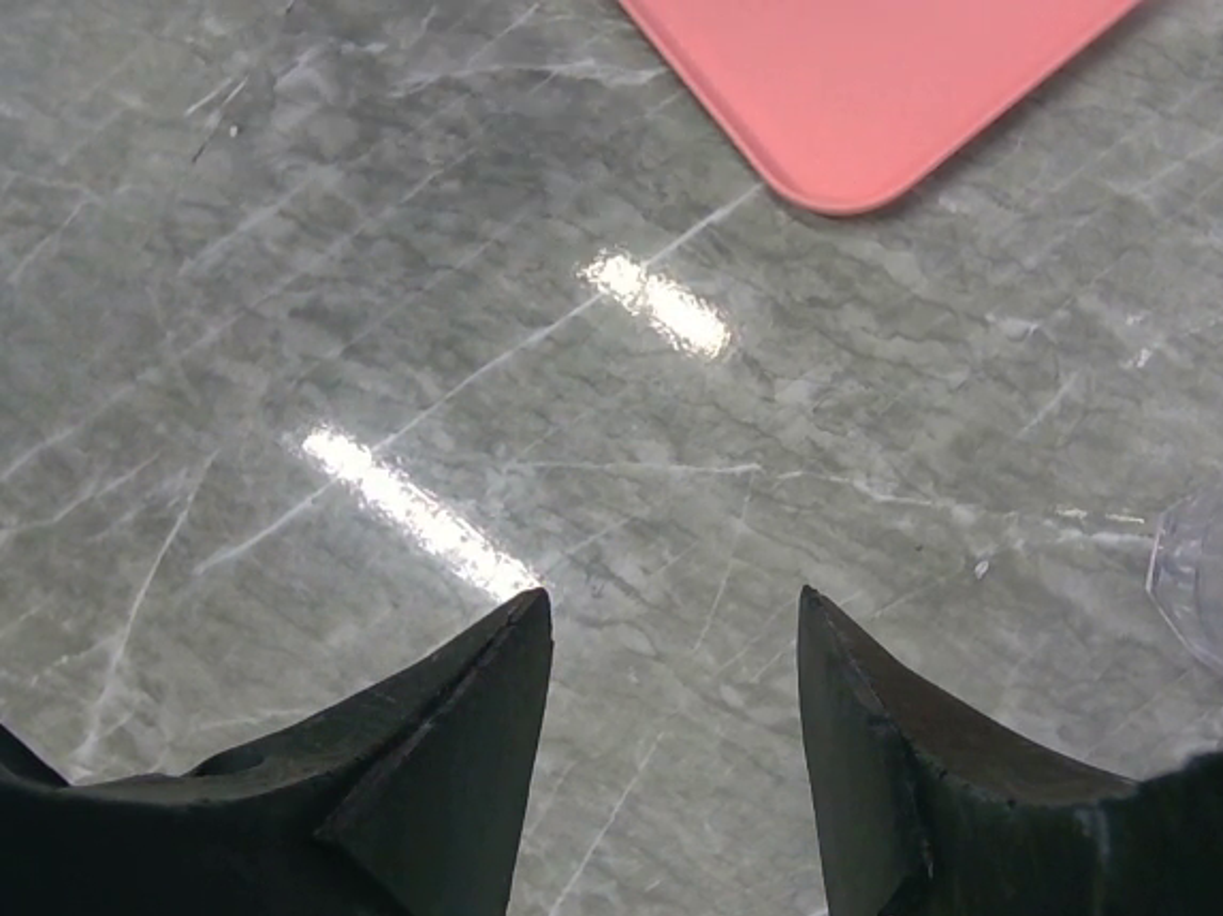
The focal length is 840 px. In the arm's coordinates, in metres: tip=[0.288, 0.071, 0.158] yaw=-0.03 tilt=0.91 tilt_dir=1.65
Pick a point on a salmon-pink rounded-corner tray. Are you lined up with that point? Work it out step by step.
Salmon-pink rounded-corner tray: pixel (846, 97)
Where the gripper would land if lowered vertically: (751, 571)
Gap right in the picture ≈ 0.035 m
Gap up in the picture ≈ 0.165 m
Picture right, in the arm's axes = (cos(yaw), sin(yaw)) = (cos(-0.03), sin(-0.03)) = (1.000, -0.030)
Picture up, in the arm's axes = (-sin(yaw), cos(yaw)) = (0.030, 1.000)
Move = gap right × picture right + gap up × picture up = 0.035 × (1.000, -0.030) + 0.165 × (0.030, 1.000) = (0.040, 0.164) m
Goal = tip + move = (0.288, 0.071) + (0.040, 0.164) = (0.328, 0.235) m
Distance to move = √(0.040² + 0.164²) = 0.169 m
Lined up (within 0.02 m)? 0.169 ≥ 0.02, so no
